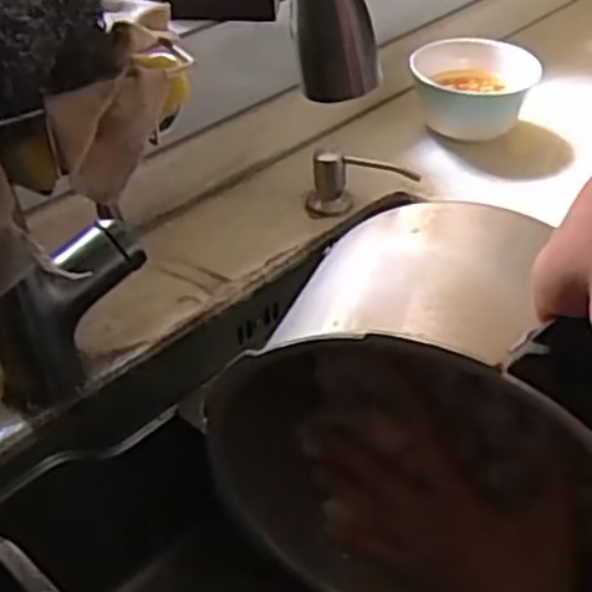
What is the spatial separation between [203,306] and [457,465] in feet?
0.76

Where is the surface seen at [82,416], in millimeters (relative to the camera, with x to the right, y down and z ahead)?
(-147, 82, 572)

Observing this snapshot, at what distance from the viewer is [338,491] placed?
53.4 cm

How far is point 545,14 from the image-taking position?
1067mm

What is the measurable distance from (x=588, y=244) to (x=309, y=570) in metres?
0.32

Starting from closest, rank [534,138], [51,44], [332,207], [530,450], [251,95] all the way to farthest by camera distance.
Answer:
[51,44], [530,450], [332,207], [534,138], [251,95]

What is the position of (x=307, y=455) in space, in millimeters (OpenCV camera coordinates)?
(8, 105, 544)

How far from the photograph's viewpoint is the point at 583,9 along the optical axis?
43.71 inches

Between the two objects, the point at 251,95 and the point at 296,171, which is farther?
the point at 251,95

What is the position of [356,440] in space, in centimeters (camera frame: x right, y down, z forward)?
(4.0, 9.4, 53.3)

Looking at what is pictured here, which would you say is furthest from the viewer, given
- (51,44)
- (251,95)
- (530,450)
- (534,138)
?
(251,95)

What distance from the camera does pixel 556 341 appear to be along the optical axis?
34.7cm

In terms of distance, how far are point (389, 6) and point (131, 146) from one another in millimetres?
846

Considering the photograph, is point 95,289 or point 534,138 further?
point 534,138

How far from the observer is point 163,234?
69.8 cm

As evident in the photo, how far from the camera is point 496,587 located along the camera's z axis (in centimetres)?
43.2

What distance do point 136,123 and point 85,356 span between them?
266mm

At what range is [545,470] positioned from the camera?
0.48 meters

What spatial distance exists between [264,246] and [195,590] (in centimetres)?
28.3

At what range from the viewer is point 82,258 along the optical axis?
53.7 cm

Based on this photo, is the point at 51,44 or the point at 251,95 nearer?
the point at 51,44

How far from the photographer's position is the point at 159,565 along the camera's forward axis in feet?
2.27

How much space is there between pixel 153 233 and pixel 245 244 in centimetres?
8.0
